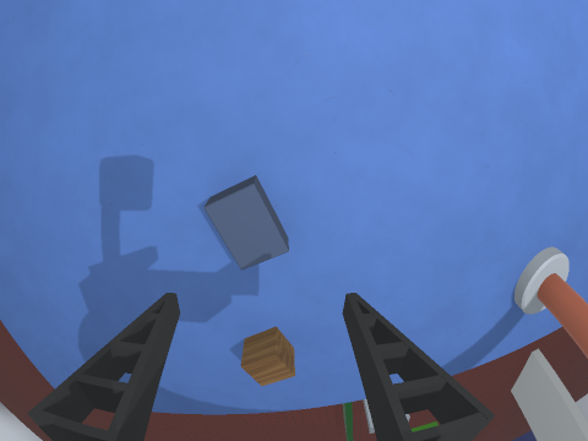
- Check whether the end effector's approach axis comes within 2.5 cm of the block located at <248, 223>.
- Yep.
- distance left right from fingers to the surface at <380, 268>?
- Right: 10.8 cm.
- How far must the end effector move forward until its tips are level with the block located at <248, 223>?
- 9.5 cm.
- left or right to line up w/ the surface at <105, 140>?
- Left.
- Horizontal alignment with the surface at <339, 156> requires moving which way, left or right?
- Right.
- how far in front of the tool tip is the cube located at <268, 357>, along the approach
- 8.3 cm.
